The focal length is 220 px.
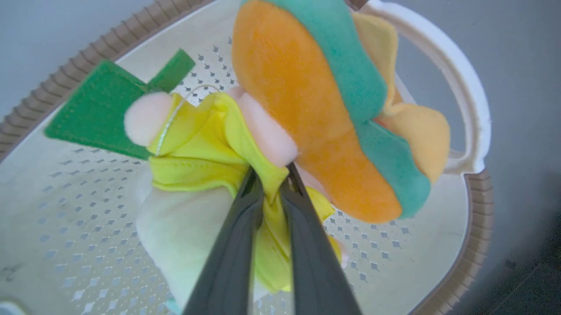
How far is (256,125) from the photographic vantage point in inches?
3.62

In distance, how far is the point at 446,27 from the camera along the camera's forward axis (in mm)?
278

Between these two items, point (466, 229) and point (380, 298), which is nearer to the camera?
point (466, 229)

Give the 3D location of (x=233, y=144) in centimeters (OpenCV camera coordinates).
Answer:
(-2.0, -0.3, 9.7)

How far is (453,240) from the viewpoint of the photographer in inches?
5.30

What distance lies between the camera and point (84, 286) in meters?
0.16

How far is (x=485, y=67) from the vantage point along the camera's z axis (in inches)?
11.14

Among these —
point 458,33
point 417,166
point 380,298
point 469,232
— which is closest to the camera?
point 417,166

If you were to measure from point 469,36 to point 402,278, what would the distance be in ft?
1.09

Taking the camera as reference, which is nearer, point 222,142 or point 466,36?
point 222,142

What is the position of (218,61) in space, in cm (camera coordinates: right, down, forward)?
(-4.7, -7.2, 16.9)

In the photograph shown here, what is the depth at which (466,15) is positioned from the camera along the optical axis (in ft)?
0.91

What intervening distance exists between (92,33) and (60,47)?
0.03 m

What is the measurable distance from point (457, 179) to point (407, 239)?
0.200 feet

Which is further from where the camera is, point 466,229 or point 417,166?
point 466,229

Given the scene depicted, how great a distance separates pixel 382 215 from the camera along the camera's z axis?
10.4 cm

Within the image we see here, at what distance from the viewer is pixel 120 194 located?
230 millimetres

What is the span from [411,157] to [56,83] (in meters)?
0.18

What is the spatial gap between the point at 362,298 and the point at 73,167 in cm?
25.2

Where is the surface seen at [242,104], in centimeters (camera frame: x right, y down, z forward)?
(-1.5, -2.1, 9.3)

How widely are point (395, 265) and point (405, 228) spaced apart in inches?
1.17

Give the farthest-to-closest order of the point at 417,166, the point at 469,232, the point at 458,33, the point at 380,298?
the point at 458,33 > the point at 380,298 > the point at 469,232 > the point at 417,166

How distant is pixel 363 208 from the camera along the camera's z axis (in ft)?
0.35
